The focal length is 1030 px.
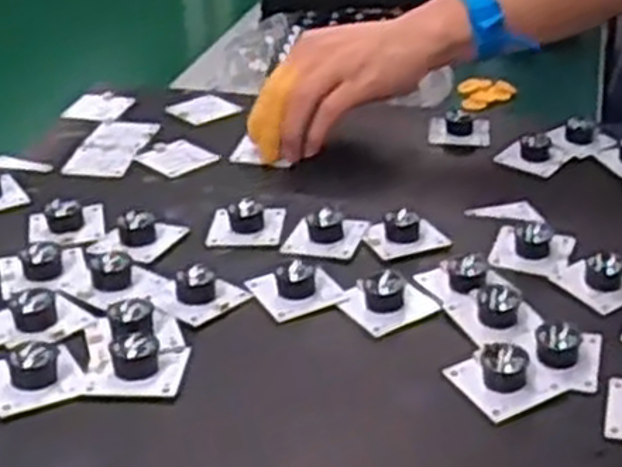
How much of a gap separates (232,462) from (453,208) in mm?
279

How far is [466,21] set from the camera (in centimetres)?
74.3

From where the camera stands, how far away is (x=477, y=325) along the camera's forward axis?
526 millimetres

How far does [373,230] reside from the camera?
1.994 ft

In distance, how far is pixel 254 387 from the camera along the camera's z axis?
1.595 feet

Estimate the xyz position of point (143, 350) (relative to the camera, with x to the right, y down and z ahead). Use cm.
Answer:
(-7.7, 5.4, 49.2)

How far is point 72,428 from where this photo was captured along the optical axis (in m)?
0.462

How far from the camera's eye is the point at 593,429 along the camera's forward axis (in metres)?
0.457

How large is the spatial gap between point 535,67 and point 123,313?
59.8cm

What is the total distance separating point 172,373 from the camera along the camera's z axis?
0.495m

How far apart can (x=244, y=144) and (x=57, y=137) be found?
5.44 inches

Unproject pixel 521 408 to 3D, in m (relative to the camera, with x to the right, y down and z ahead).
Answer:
(0.096, 0.081, 0.469)

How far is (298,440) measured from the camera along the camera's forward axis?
45.4 cm

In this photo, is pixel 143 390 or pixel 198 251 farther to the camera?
pixel 198 251

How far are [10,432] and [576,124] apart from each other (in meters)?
0.467

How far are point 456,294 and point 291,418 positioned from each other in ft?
0.419

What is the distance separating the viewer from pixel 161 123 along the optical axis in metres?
0.795

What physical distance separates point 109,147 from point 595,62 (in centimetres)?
53.0

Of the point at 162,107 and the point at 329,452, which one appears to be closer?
the point at 329,452

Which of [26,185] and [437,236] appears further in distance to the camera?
[26,185]

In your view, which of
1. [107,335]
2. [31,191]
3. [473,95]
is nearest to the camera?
[107,335]

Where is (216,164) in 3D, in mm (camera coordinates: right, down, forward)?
(-64, -48, 721)

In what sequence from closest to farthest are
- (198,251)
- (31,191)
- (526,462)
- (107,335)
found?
(526,462), (107,335), (198,251), (31,191)
